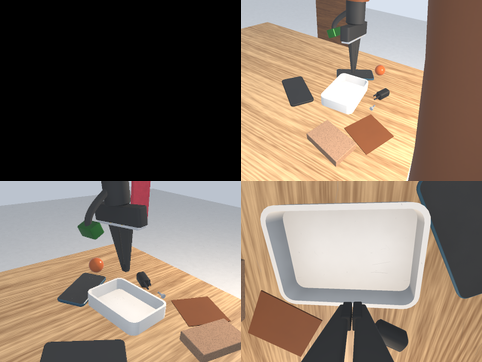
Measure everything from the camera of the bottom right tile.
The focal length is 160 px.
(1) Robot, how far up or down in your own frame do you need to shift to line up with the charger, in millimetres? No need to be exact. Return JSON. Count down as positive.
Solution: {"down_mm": 83}
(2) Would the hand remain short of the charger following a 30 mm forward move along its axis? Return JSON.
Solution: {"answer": true}
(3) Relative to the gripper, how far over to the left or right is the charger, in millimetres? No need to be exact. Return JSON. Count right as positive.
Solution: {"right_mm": 47}
